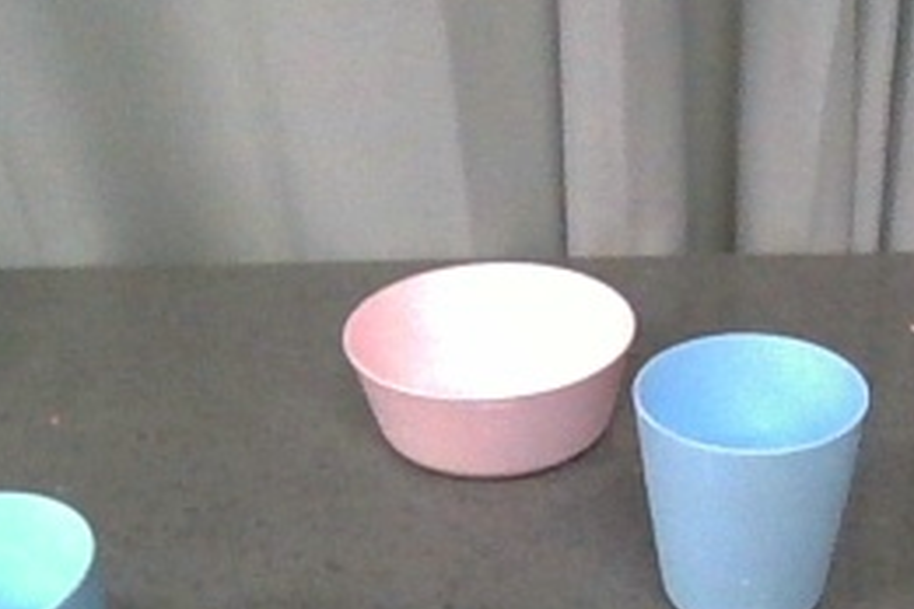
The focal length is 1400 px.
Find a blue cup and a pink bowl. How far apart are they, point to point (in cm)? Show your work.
Blue cup: at (751, 418), depth ~ 49.2 cm
Pink bowl: at (485, 365), depth ~ 62.5 cm
Offset in the image plane ~ 11.3 cm
Depth offset = 62.5 - 49.2 = 13.3 cm
Total distance = sqrt(offset in the image plane**2 + depth offset**2) = sqrt(11.3**2 + 13.3**2) = 17.5 cm
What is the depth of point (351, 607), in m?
0.49
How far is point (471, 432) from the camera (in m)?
0.54
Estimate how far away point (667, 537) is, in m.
0.47
